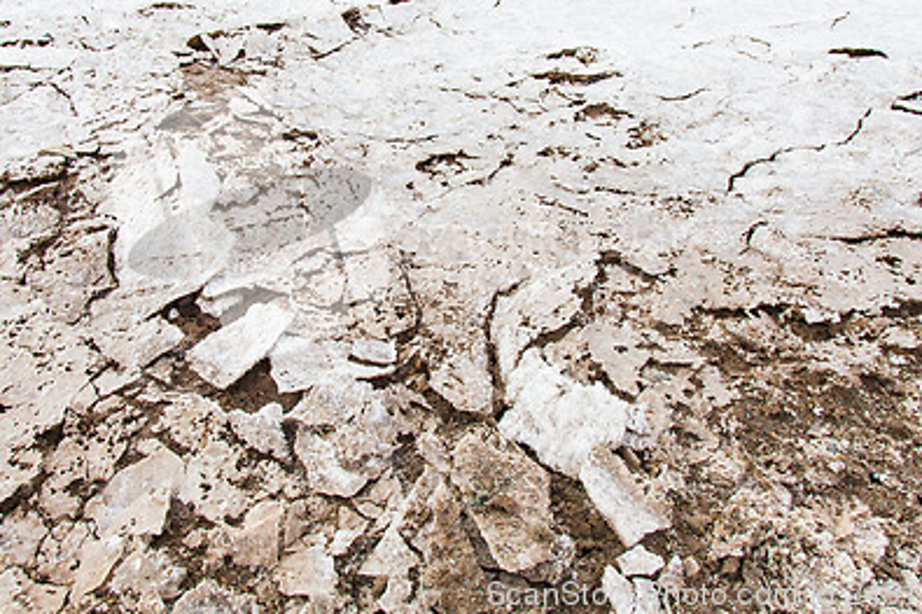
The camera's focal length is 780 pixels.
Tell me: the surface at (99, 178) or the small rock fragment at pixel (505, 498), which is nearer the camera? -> The small rock fragment at pixel (505, 498).
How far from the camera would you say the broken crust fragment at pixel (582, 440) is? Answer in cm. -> 95.9 centimeters.
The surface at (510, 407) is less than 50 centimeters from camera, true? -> No.
